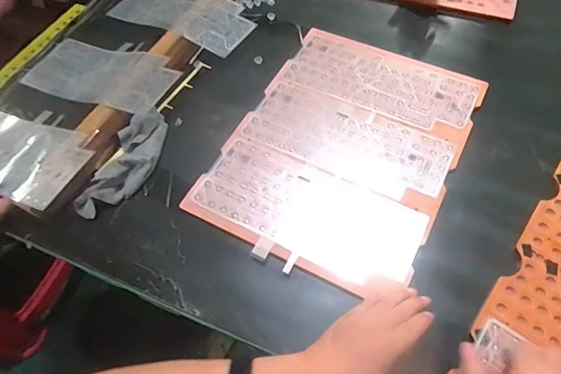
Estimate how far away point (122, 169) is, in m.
0.572
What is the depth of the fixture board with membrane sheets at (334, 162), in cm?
56.7
